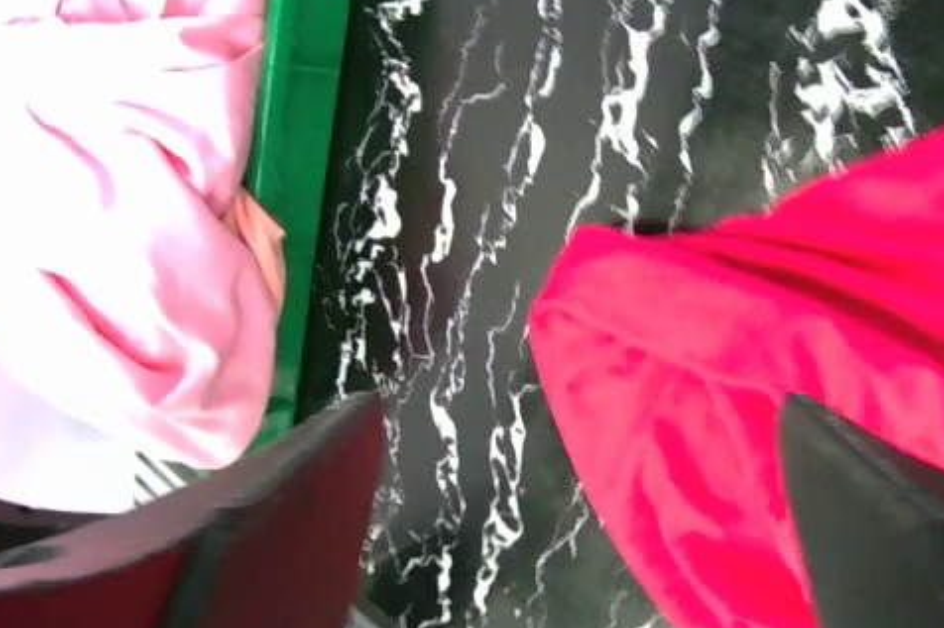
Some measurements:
Q1. Which one are the fingertips closer to: the green tray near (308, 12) or the red cloth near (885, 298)?
A1. Closest is the red cloth.

